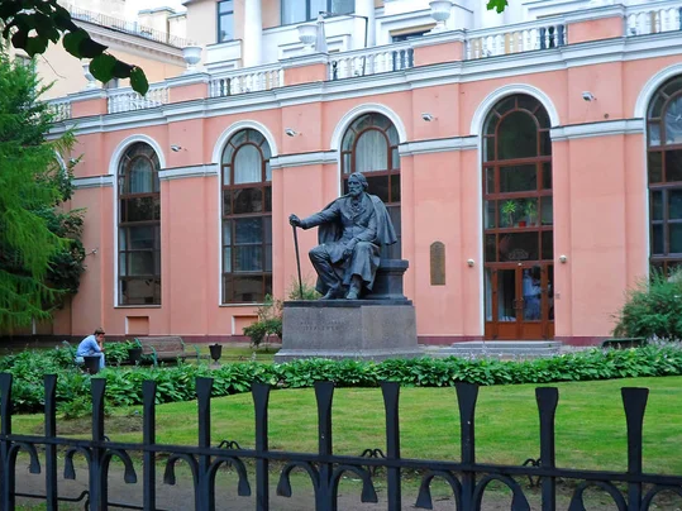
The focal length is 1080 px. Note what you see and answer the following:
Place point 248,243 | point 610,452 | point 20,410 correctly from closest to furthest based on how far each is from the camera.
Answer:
point 610,452
point 20,410
point 248,243

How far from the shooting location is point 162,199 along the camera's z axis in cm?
4029

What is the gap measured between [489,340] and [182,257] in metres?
12.5

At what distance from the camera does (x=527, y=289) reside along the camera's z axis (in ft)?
108

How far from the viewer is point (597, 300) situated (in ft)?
101

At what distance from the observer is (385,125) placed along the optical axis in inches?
1399

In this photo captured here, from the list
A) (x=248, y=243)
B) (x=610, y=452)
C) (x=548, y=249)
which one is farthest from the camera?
(x=248, y=243)

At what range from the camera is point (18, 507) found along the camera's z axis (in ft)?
24.9

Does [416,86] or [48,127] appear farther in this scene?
[48,127]

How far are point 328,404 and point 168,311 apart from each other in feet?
119

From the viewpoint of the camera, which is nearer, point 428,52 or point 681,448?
point 681,448

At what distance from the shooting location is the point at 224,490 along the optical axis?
8420 millimetres

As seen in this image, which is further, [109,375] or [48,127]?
[48,127]

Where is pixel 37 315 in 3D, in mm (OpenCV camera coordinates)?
(-10003, 1980, 35565)

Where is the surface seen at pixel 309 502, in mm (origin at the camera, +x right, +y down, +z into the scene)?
(-230, 1797, 7830)

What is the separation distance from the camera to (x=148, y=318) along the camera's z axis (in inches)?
1593

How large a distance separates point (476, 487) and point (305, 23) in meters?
43.3

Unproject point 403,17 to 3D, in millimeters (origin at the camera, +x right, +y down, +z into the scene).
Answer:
(2503, -9628, 43485)

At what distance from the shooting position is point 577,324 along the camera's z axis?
102ft

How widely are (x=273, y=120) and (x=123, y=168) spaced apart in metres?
7.42

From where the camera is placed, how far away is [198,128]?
129 ft

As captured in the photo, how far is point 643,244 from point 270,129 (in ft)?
45.5

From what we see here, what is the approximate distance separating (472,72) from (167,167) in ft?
42.0
